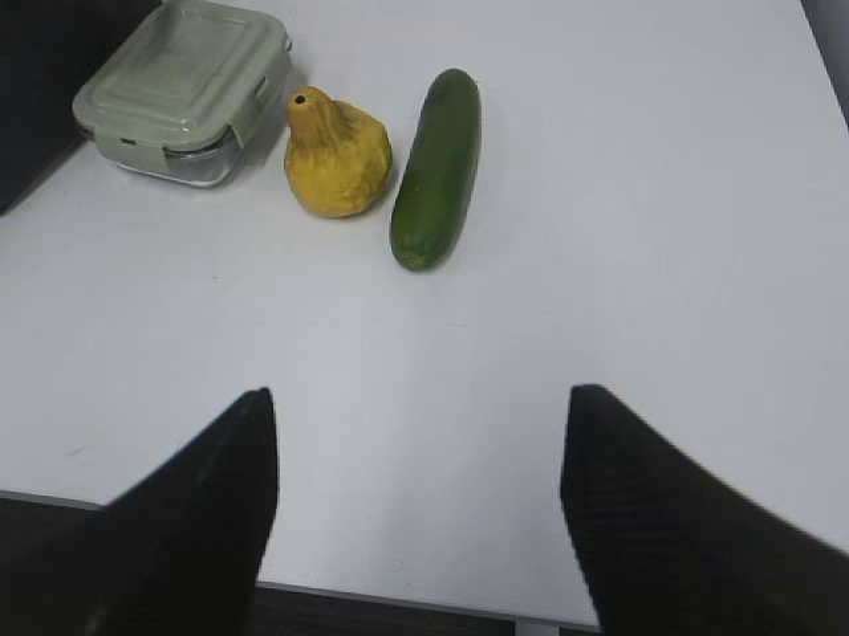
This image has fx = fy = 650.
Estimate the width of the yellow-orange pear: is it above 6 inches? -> No.
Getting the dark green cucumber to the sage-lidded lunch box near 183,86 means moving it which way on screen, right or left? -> Left.
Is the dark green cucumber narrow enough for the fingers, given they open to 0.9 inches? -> No.
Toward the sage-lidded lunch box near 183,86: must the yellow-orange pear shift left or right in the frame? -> Left.
